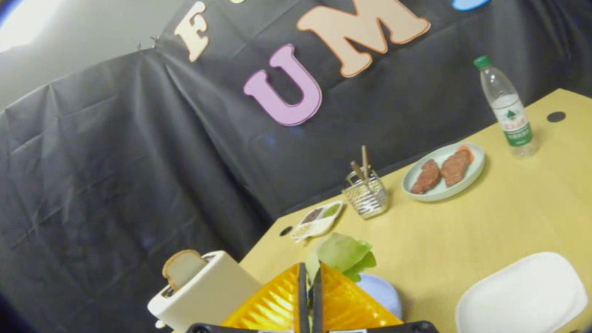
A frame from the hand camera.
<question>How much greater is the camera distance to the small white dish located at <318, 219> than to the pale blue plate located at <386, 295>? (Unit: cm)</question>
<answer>It's 43 centimeters farther away.</answer>
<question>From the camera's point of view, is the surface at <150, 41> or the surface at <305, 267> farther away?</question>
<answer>I think the surface at <150, 41>.</answer>
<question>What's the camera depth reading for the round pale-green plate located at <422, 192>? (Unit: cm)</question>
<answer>Around 47 centimeters.</answer>
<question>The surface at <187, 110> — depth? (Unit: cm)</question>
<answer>Roughly 115 centimeters.</answer>
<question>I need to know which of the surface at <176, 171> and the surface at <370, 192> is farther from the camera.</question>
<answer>The surface at <176, 171> lies farther out.</answer>
